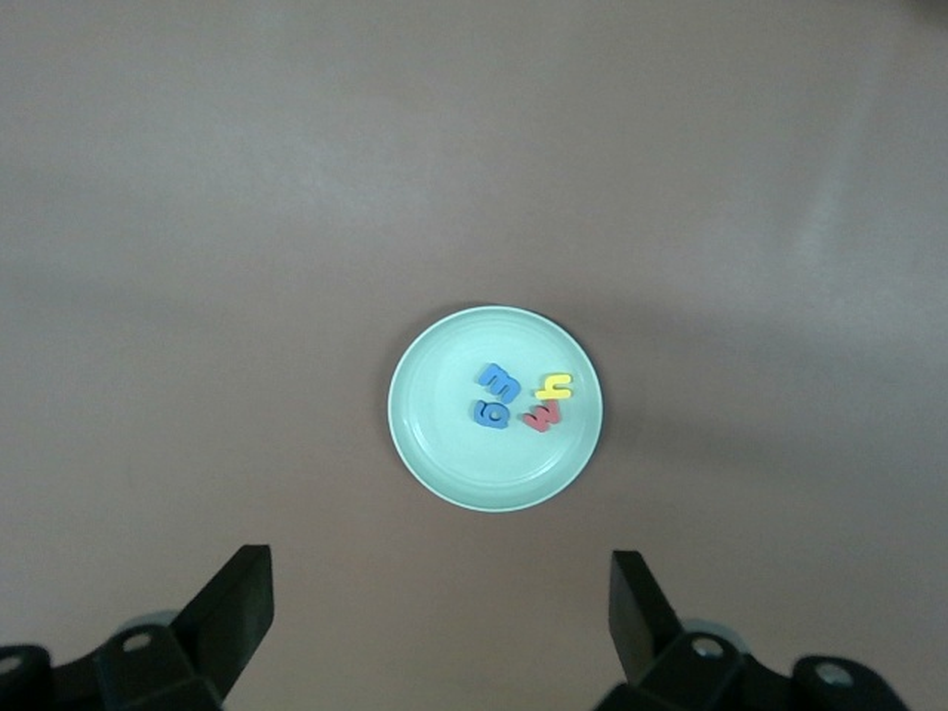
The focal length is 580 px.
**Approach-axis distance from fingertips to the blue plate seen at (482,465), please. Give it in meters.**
0.400 meters.

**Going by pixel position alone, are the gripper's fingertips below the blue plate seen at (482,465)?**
Yes.

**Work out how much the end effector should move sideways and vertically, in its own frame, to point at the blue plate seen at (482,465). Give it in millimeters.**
Move 13 millimeters right and 76 millimeters down.

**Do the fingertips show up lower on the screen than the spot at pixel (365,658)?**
No.

